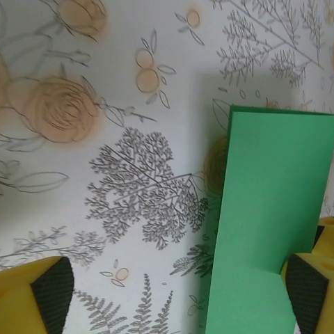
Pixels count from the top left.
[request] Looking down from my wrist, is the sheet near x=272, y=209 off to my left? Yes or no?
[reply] No
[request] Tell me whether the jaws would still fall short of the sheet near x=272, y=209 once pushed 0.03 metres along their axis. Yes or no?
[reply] Yes
